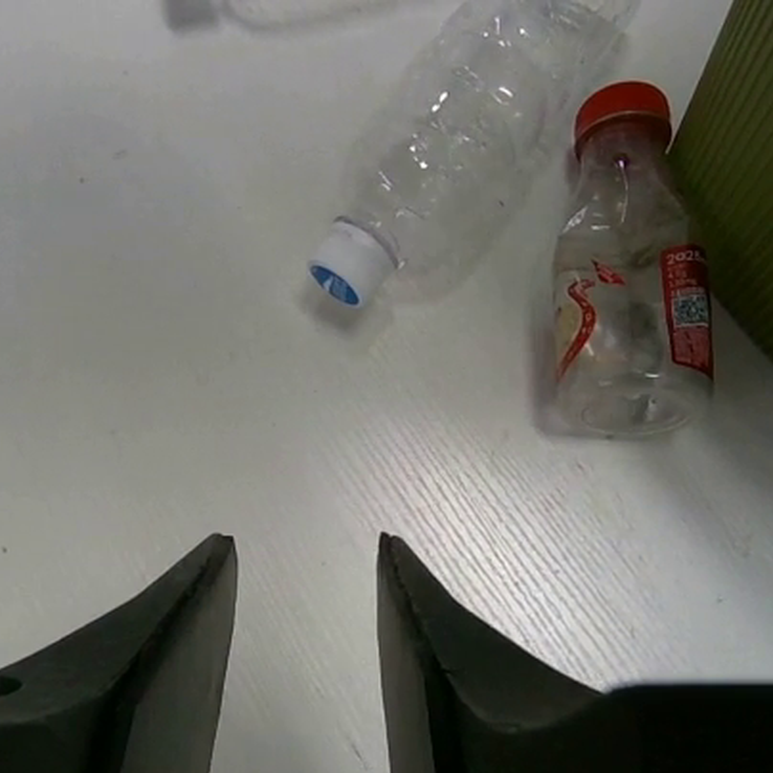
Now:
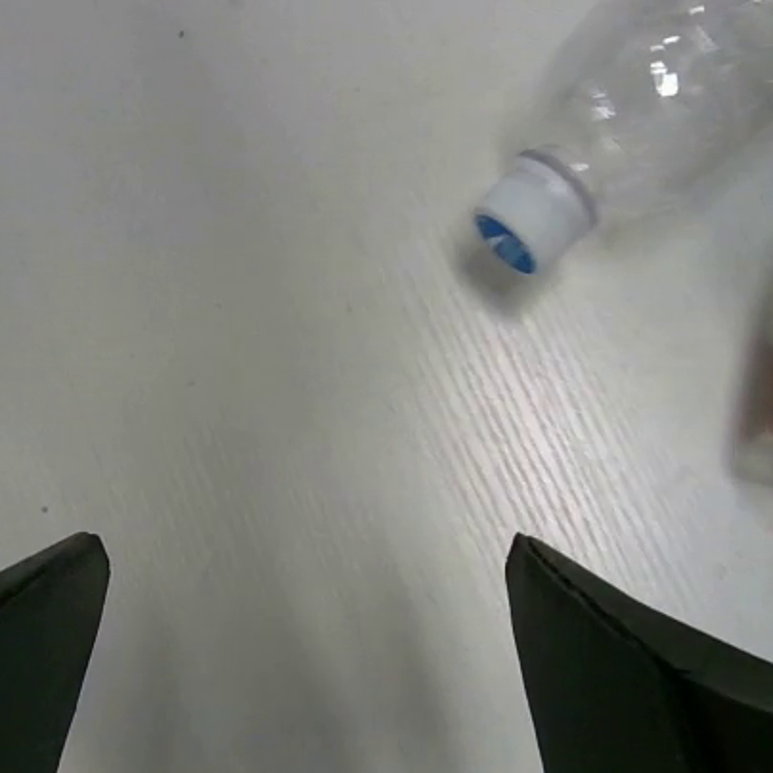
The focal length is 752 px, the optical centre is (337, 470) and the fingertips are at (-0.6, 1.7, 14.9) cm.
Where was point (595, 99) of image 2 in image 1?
[381, 178]
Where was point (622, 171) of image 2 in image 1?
[410, 224]
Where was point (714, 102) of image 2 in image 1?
[466, 171]
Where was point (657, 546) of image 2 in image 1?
[496, 495]
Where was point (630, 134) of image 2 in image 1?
[411, 200]
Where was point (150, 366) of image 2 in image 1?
[79, 423]
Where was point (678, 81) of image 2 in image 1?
[437, 159]
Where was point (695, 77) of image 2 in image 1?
[449, 155]
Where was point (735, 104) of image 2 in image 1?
[481, 172]
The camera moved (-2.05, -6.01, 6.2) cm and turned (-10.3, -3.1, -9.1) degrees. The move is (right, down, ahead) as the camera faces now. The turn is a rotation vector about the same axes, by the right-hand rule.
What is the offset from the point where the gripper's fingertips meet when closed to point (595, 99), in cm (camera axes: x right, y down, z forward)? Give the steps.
Match in image 1: (381, 178)
Lens distortion: small
Corrected for the turn = (381, 178) rotated by (10.3, 3.1, 9.1) degrees = (490, 22)
Shift in x = 490 - 595 = -105 px
Pixels from centre = 490 - 337 = 153 px
Depth = (focal length * move right - pixels from centre * move ahead) / shift = (752 * (-2.05) - 153 * 6.2) / (-105) = (-1541.6 - 948.6) / (-105) = -2490.2 / (-105) = 23.7 cm
Right of the camera = (x - centre x) * depth / focal length = (595 - 337) * 23.7 / 752 = 8.1 cm
Down from the camera = (y - centre y) * depth / focal length = (99 - 470) * 23.7 / 752 = -11.7 cm
From the fingertips = (right, down, depth) - fingertips = (8.1, -11.7, 23.7) - (-0.6, 1.7, 14.9) = (8.7, -13.4, 8.8) cm
Would closing now pinch that exact spot? no
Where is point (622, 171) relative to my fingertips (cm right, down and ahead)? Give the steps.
Match in image 1: (410, 224)
Lens distortion: small
Corrected for the turn = (410, 224) rotated by (10.3, 3.1, 9.1) degrees = (512, 81)
Shift in x = 512 - 622 = -110 px
Pixels from centre = 512 - 337 = 175 px
Depth = (focal length * move right - pixels from centre * move ahead) / shift = (752 * (-2.05) - 175 * 6.2) / (-110) = (-1541.6 - 1085) / (-110) = -2626.6 / (-110) = 23.9 cm
Right of the camera ≈ 9.1 cm
Down from the camera ≈ -9.6 cm
From the fingertips = (right, down, depth) - fingertips = (9.1, -9.6, 23.9) - (-0.6, 1.7, 14.9) = (9.7, -11.3, 9.0) cm
Would closing now pinch that exact spot? no
